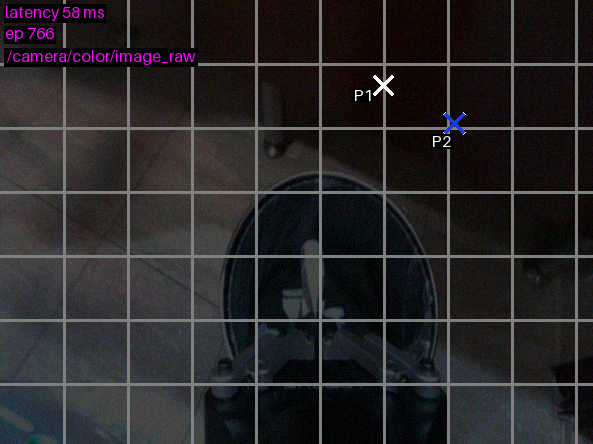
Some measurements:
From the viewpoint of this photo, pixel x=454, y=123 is 17.2 inches away.
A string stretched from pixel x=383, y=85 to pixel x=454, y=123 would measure 4.4 inches.
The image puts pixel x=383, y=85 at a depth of 17.5 inches.
